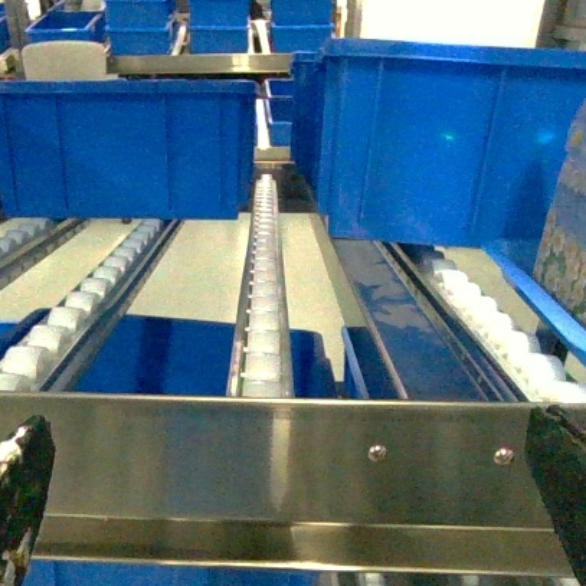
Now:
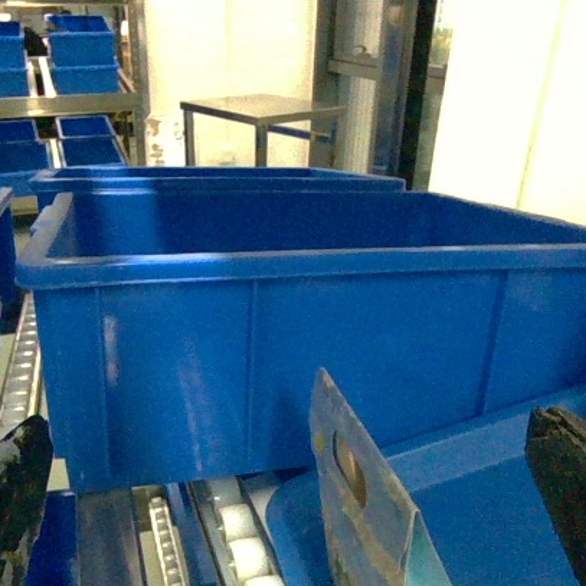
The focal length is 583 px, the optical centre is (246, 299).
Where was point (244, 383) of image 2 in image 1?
[478, 161]
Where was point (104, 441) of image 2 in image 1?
[364, 190]
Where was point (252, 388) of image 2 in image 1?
[485, 165]
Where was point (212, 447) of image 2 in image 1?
[443, 214]
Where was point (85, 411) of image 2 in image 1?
[354, 164]
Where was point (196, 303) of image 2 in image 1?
[454, 82]
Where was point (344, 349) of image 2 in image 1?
hidden
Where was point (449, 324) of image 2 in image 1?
out of view
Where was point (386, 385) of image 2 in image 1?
out of view
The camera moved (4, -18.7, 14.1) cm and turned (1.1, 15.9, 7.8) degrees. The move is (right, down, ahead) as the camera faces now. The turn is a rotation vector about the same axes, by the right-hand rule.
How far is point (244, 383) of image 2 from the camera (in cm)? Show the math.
Match in image 1: (478, 161)
Lens distortion: small
Corrected for the turn = (478, 161) rotated by (-1.1, -15.9, -7.8) degrees = (287, 163)
Disparity in y = 163 - 383 = -220 px
Pixels from centre = 163 - 299 = -136 px
Depth = (focal length * move down - pixels from centre * move ahead) / disparity = (583 * (-18.7) - (-136) * 14.1) / (-220) = (-10902.1 - (-1917.6)) / (-220) = -8984.5 / (-220) = 40.8 cm
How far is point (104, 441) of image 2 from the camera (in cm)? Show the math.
Match in image 1: (364, 190)
Lens distortion: small
Corrected for the turn = (364, 190) rotated by (-1.1, -15.9, -7.8) degrees = (186, 199)
Disparity in y = 199 - 441 = -242 px
Pixels from centre = 199 - 299 = -100 px
Depth = (focal length * move down - pixels from centre * move ahead) / disparity = (583 * (-18.7) - (-100) * 14.1) / (-242) = (-10902.1 - (-1410)) / (-242) = -9492.1 / (-242) = 39.2 cm
